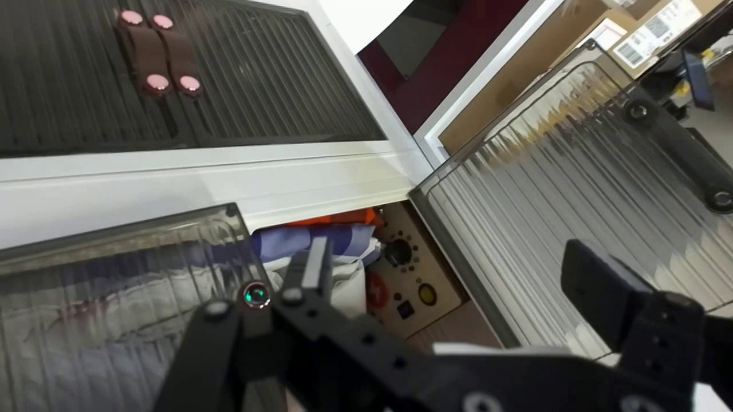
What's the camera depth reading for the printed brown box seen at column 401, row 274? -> approx. 439 millimetres
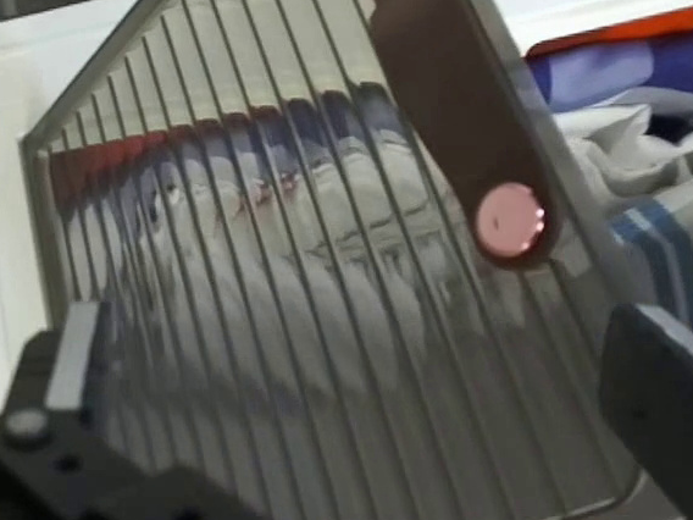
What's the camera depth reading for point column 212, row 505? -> approx. 93 millimetres
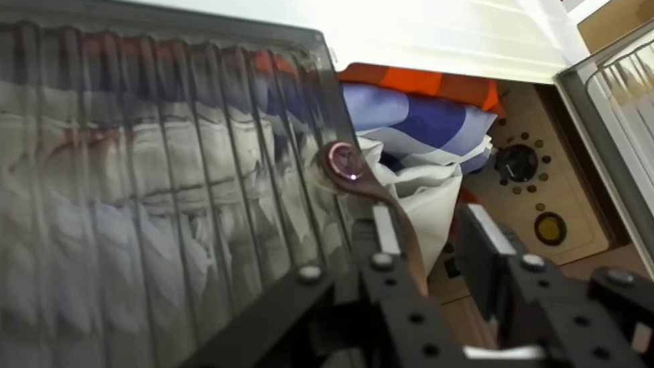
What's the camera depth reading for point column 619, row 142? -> approx. 294 millimetres
